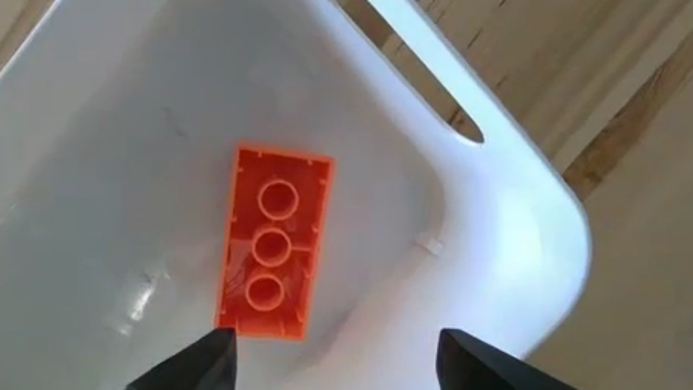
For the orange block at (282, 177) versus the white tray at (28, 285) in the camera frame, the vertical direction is up.
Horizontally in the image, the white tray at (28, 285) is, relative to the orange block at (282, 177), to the left.
